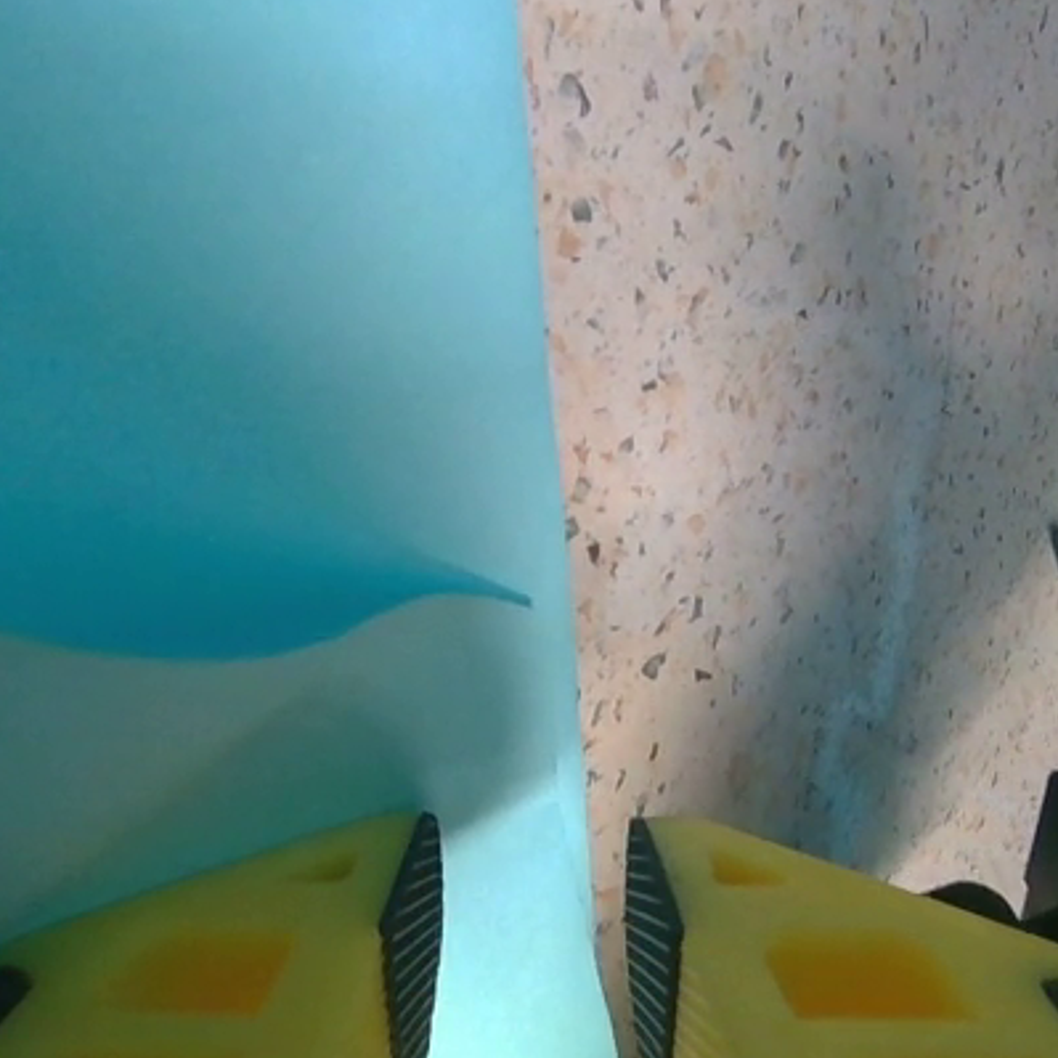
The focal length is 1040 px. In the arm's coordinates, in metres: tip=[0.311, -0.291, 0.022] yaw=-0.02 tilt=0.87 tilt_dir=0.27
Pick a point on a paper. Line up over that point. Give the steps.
Paper: at (120, 542)
Spot straight below the gripper: (449, 821)
Error right in the picture ≈ -0.030 m
Error up in the picture ≈ 0.034 m
Picture right, in the arm's axes = (cos(yaw), sin(yaw)) = (cos(-0.02), sin(-0.02)) = (1.000, -0.020)
Picture up, in the arm's axes = (-sin(yaw), cos(yaw)) = (0.020, 1.000)
Move = error right × picture right + error up × picture up = -0.030 × (1.000, -0.020) + 0.034 × (0.020, 1.000) = (-0.029, 0.035) m
Target = tip + move = (0.311, -0.291) + (-0.029, 0.035) = (0.282, -0.256) m
Distance to move = √((-0.029)² + 0.035²) = 0.045 m
Lined up already (within 0.02 m)? 0.045 ≥ 0.02, so no
